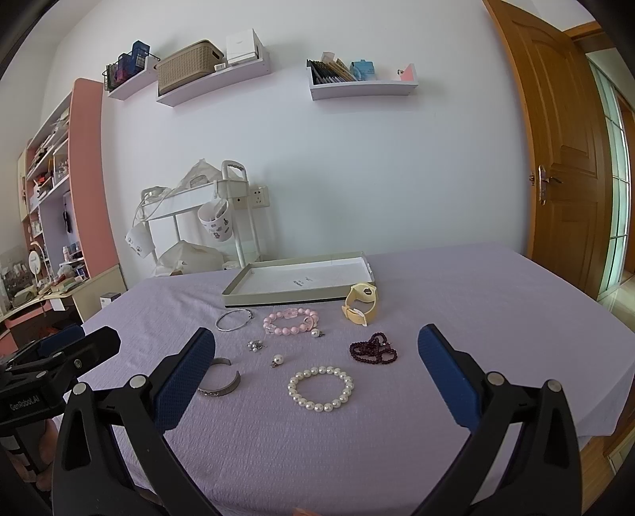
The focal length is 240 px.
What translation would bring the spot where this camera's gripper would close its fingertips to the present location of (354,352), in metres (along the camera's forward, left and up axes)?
(0.167, -0.048, -0.085)

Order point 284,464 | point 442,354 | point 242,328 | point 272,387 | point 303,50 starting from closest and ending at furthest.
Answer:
point 442,354 → point 284,464 → point 272,387 → point 242,328 → point 303,50

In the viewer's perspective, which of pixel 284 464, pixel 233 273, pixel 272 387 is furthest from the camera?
pixel 233 273

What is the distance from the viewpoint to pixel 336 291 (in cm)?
43.4

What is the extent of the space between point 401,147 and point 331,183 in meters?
0.326

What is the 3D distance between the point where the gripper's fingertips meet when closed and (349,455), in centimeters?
14.2

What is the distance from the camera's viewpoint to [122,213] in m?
1.025

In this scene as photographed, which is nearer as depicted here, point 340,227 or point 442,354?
point 442,354

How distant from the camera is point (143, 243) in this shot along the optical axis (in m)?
0.690

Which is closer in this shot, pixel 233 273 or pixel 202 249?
pixel 233 273

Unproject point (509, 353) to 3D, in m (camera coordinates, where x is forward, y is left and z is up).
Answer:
(0.224, -0.249, -0.123)

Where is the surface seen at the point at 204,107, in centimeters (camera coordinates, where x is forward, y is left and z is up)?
(85.1, 49.9, 66.8)

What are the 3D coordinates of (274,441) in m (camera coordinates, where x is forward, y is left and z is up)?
(0.182, 0.041, -0.175)

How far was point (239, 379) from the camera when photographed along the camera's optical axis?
0.267 m

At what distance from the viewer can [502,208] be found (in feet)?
2.981

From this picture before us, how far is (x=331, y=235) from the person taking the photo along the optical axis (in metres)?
1.002

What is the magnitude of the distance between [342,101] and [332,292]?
31.27 inches

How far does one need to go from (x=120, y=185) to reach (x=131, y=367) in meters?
1.191

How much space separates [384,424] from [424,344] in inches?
5.97

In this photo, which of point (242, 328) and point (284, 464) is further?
point (242, 328)

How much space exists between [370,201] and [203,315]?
2.482 ft

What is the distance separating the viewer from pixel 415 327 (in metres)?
0.326

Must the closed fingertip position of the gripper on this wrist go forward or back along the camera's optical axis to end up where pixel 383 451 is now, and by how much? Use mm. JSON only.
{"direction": "forward", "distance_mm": 29}

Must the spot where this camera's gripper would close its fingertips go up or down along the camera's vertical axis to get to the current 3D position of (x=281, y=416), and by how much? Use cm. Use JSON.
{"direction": "down", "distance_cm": 12.7}

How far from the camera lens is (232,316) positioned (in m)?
0.422

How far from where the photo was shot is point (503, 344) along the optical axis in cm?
24.2

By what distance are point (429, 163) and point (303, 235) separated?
616 mm
